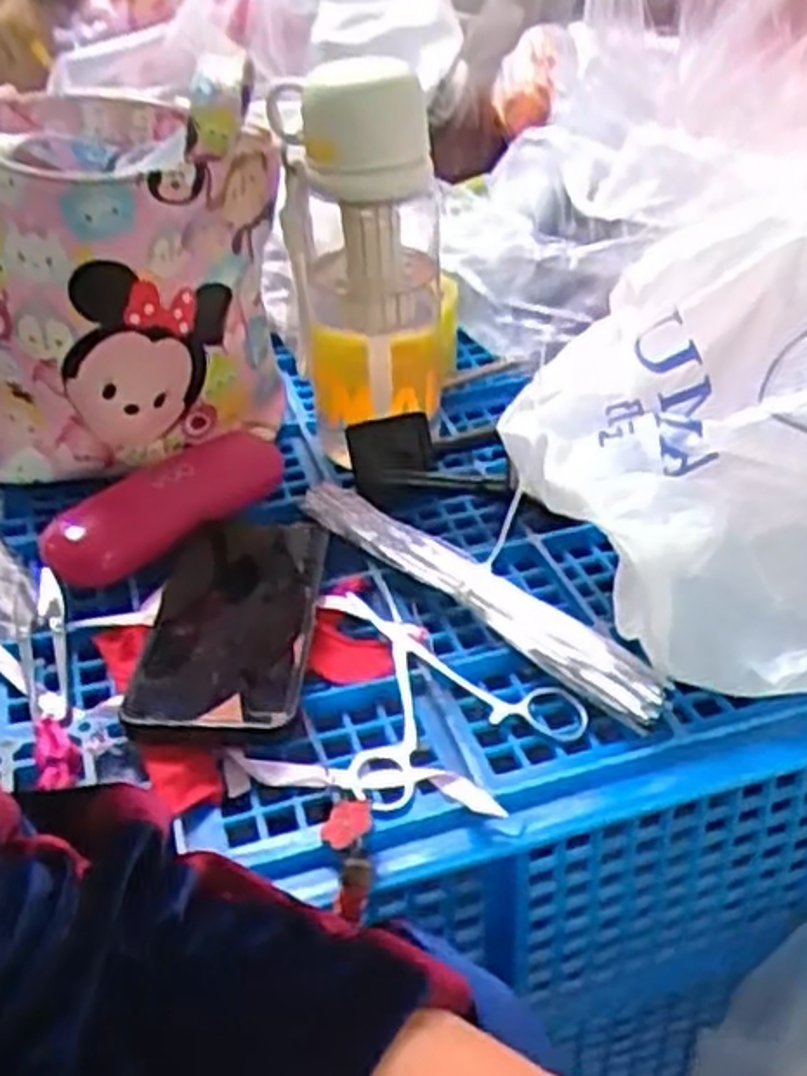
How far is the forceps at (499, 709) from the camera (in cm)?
55.1
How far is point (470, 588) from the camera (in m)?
0.56
